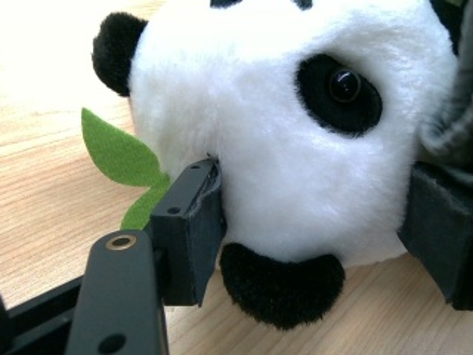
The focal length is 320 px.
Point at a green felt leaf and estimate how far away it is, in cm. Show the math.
Position in the image: (123, 159)
Opposite edges: (83, 135), (161, 180)
Size in the image = √((161 − 83)² + (180 − 135)²) = 90 px
Physical size ≈ 3.6 cm
Distance from the camera = focal length × physical size ÷ size in the image = 320 × 3.6 ÷ 90 = 12.8 cm
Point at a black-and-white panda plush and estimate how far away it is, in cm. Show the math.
Position in the image: (288, 88)
Opposite edges: (220, 163), (444, 28)
Size in the image = √((444 − 220)² + (163 − 28)²) = 262 px
Physical size ≈ 7.4 cm
Distance from the camera = focal length × physical size ÷ size in the image = 320 × 7.4 ÷ 262 = 9.0 cm
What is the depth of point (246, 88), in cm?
9.8
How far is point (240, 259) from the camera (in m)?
0.10
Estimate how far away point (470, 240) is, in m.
0.06
